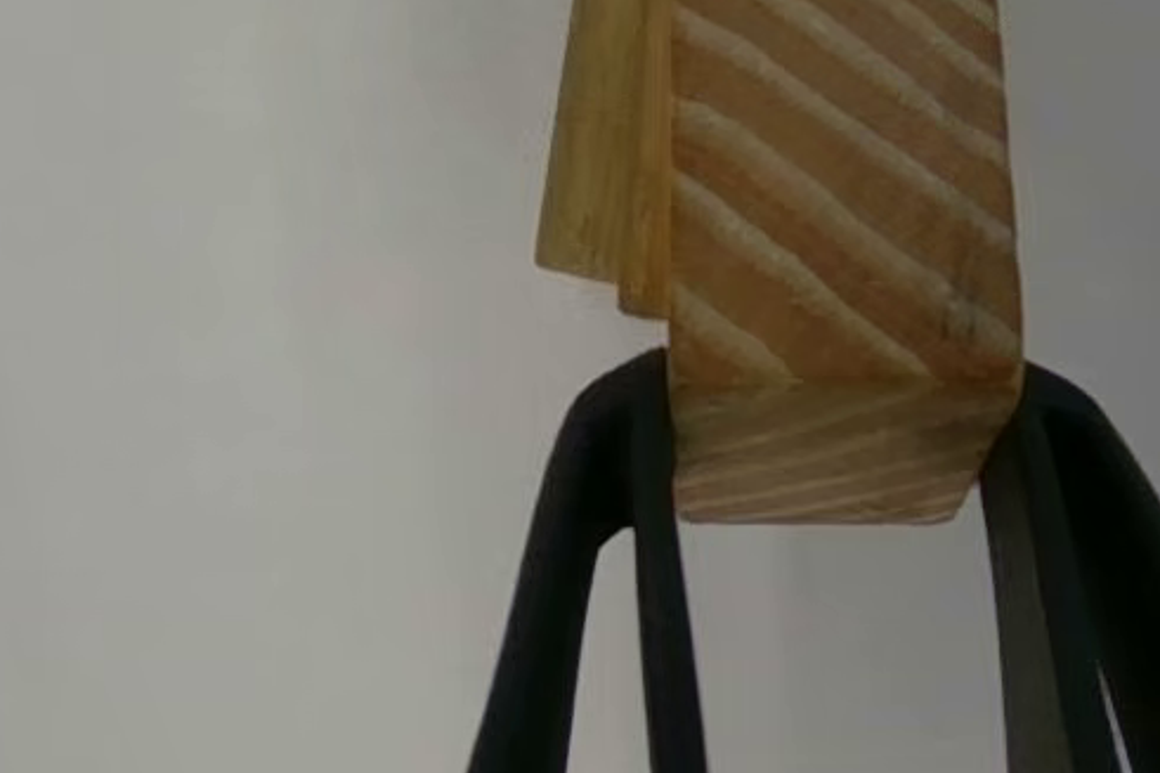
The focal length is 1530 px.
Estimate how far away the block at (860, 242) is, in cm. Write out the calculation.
True span ≈ 2.4 cm
Opposite edges: (668, 244), (1013, 241)
Span in pixels = √((1013 - 668)² + (244 - 241)²) = 345 px
Depth = focal length · true span / span in pixels = 1530 · 2.4 / 345 = 10.6 cm
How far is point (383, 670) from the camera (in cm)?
26.1
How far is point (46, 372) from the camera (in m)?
0.240
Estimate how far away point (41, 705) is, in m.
0.264
